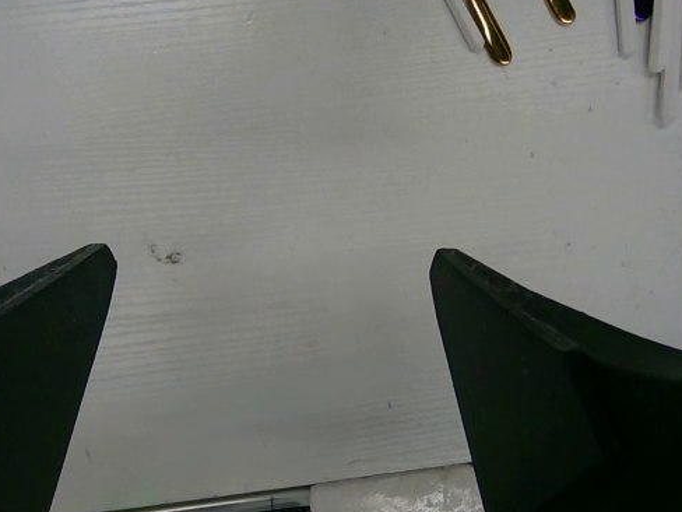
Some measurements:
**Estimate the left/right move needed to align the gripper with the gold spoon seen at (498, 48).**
right 4.4 inches

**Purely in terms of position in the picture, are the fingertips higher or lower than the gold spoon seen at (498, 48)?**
lower

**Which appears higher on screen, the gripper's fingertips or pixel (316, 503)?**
the gripper's fingertips

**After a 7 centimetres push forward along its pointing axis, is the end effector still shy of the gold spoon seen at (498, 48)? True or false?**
true

